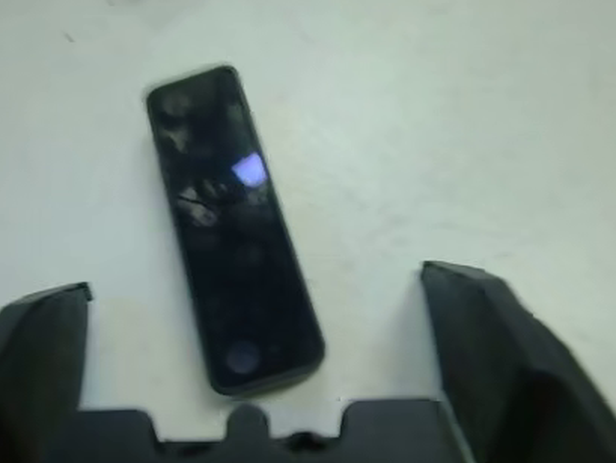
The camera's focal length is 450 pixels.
nearer of point column 24, row 133 and point column 485, row 394 - point column 485, row 394
measured distance point column 24, row 133 to point column 392, row 124 - 11.6 cm
real distance point column 131, row 352 to point column 356, row 258 - 6.4 cm
measured depth of point column 131, row 352 - 10.9 cm
